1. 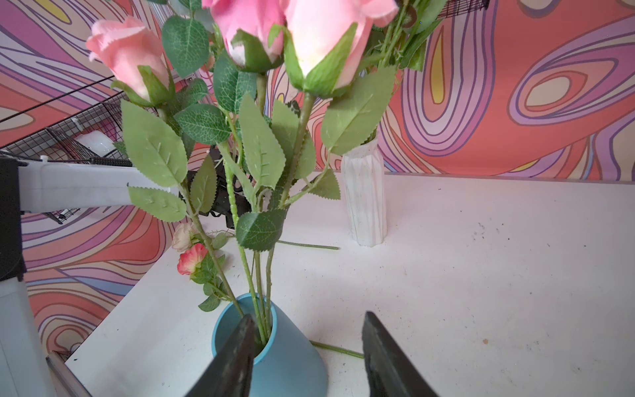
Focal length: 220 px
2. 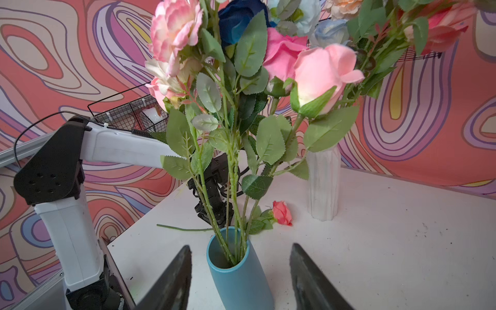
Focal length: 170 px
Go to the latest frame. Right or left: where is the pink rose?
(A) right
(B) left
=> (A)
